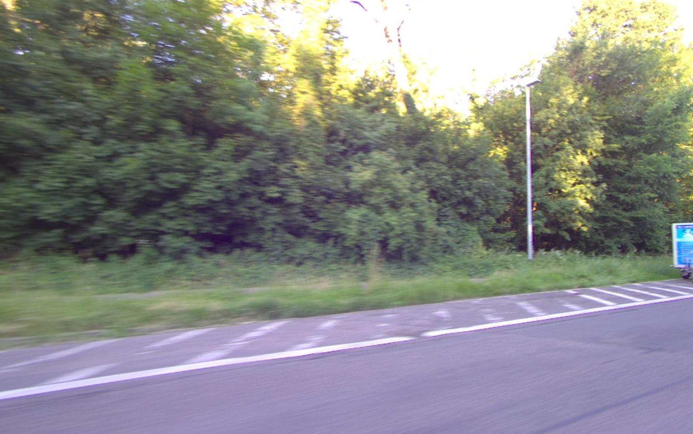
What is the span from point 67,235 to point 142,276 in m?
3.12

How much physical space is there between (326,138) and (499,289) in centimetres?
908

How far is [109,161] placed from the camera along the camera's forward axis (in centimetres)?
1145

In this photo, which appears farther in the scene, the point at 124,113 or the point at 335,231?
the point at 335,231

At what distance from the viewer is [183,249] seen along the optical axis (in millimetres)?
12163

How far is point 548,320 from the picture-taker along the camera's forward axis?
7690mm

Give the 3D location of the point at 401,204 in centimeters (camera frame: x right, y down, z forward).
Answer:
(199, -43, 1539)

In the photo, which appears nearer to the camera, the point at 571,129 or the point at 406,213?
the point at 406,213

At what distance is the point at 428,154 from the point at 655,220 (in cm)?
1658

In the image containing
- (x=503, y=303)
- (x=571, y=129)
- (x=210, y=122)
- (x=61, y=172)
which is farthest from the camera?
(x=571, y=129)

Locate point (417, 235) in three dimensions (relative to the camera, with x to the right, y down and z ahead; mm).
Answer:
(2674, 657, 15885)

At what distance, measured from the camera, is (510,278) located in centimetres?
1291

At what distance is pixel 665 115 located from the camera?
25781 millimetres

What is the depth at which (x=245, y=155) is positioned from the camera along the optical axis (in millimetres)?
13240

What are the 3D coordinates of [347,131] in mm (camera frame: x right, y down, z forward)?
(14, -3348, 17114)

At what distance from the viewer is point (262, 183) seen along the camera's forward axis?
14.8 m

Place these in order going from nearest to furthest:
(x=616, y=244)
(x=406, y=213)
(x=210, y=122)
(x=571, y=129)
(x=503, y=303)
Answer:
(x=503, y=303) < (x=210, y=122) < (x=406, y=213) < (x=571, y=129) < (x=616, y=244)

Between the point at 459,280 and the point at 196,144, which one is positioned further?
the point at 196,144

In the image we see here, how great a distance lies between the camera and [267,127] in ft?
43.4

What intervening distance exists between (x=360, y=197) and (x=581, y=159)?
1592 centimetres

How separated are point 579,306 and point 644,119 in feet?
73.8

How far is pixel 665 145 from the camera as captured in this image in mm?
25840

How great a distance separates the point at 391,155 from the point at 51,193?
1014 centimetres
